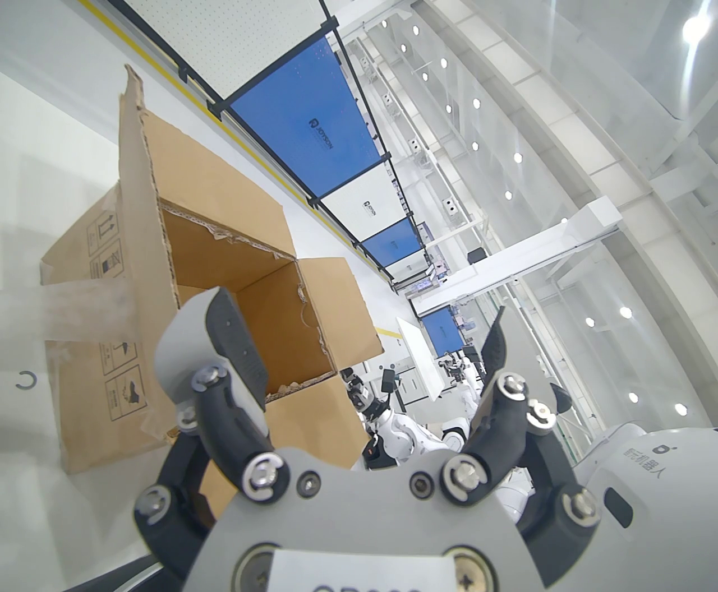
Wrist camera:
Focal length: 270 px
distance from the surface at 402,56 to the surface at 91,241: 8.62 meters.
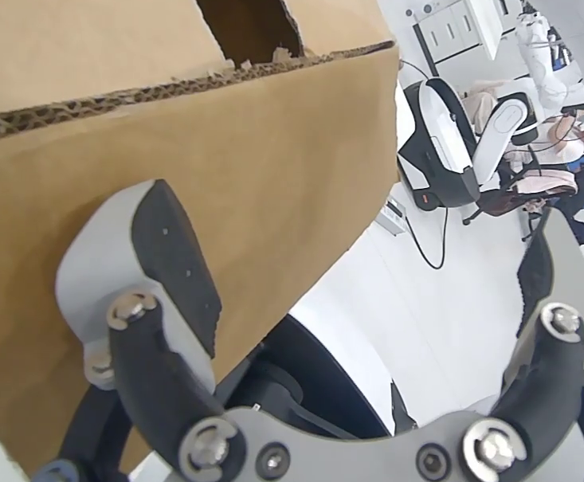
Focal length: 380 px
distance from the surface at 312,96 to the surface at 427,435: 0.15 meters.
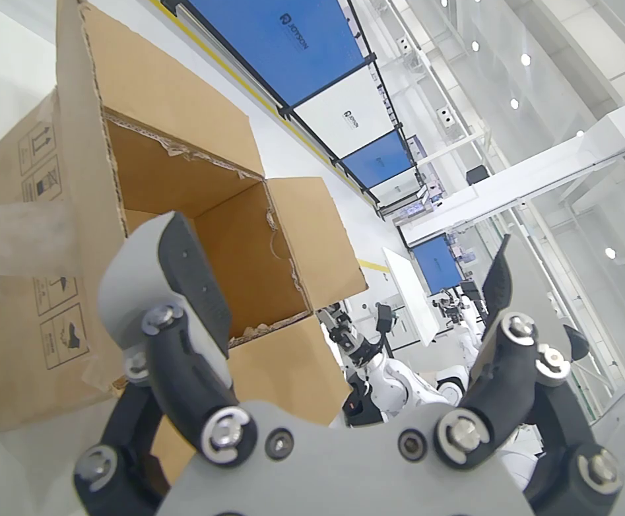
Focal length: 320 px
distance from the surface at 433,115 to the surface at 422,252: 2.80 meters.
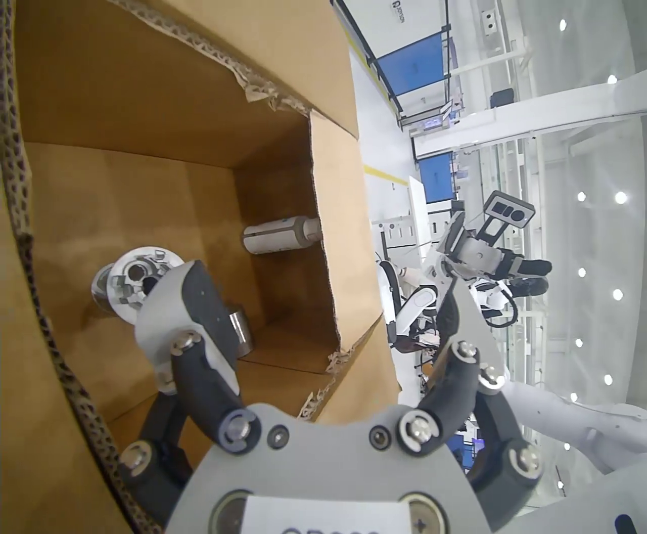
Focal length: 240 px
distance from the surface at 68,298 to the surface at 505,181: 6.99 meters.
